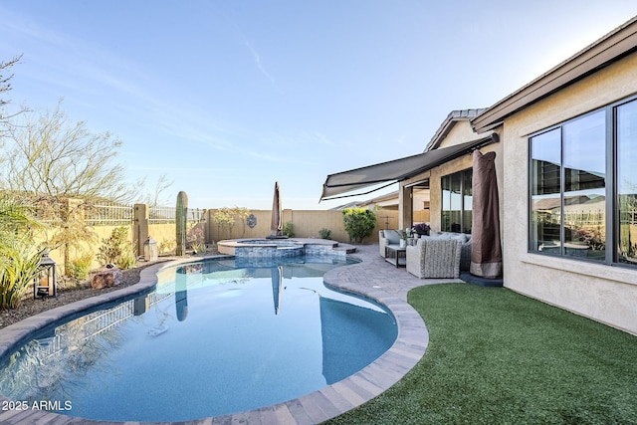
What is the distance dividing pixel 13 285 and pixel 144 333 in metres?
3.10

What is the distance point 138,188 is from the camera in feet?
46.8

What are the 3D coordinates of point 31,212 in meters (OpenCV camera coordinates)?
(-7.86, 0.00, 8.05)

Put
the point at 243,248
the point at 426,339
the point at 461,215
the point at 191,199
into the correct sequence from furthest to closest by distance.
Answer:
the point at 191,199
the point at 243,248
the point at 461,215
the point at 426,339

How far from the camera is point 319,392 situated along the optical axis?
3.13 metres

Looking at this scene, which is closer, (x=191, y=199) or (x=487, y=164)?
(x=487, y=164)

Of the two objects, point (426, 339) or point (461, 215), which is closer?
point (426, 339)

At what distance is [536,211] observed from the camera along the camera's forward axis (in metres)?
6.59

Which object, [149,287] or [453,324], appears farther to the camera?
[149,287]

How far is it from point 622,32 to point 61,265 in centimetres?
1394

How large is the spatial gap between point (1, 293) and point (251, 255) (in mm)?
9750

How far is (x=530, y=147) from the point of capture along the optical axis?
22.2ft

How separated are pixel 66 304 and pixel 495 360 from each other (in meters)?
8.56

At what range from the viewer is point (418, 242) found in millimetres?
8930

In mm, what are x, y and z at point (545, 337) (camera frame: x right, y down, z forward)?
(3417, 1884, 4414)

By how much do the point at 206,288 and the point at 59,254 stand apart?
4588mm

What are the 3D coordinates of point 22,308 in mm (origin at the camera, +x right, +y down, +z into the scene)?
(-6397, 2064, 6348)

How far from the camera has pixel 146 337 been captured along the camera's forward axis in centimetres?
569

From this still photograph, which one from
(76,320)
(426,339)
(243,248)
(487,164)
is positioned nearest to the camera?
(426,339)

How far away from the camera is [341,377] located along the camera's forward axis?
13.6 ft

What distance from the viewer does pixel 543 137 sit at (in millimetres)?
6391

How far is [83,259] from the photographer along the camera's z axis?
9.59 meters

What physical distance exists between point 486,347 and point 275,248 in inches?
487
